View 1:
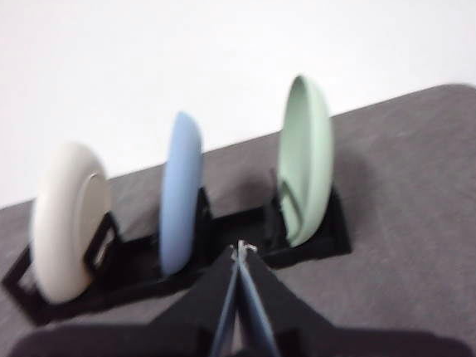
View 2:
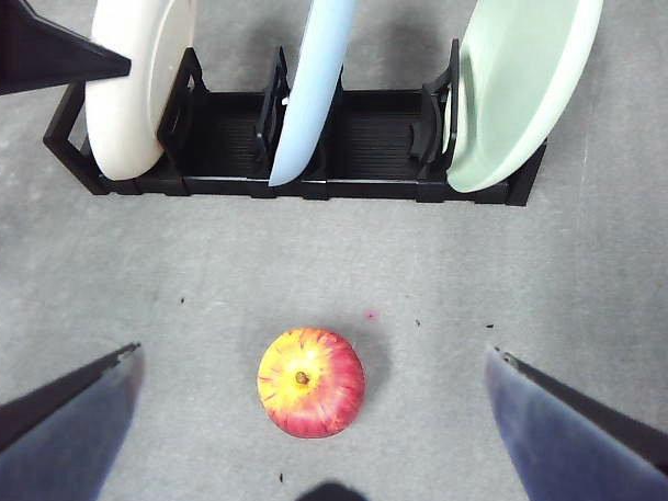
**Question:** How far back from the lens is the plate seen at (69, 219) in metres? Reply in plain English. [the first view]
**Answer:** It's about 0.393 meters away.

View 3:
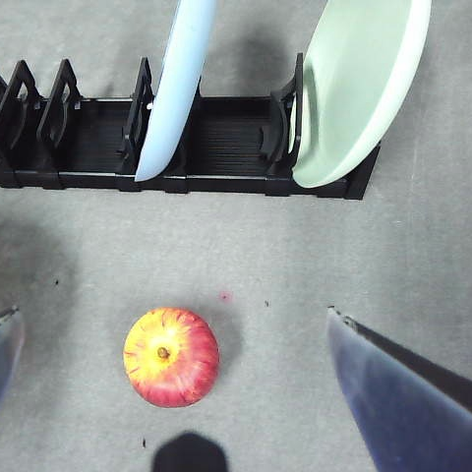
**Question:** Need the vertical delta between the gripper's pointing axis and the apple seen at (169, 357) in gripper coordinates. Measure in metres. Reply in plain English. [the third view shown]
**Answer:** Roughly 0.123 meters down.

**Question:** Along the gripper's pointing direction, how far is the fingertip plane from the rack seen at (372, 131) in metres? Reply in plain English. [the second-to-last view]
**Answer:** Approx. 0.362 meters.

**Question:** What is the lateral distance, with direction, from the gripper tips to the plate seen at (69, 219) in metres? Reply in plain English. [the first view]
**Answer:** About 0.181 meters left.

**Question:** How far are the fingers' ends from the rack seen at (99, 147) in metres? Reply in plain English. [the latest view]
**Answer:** Approximately 0.380 meters.

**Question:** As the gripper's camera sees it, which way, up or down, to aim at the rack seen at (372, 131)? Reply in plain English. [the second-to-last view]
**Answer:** Up.

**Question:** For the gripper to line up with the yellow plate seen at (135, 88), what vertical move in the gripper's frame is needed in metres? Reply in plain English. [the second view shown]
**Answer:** Move 0.060 meters up.

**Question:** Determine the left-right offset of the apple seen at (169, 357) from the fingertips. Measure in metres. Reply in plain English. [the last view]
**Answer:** 0.010 meters left, more or less.

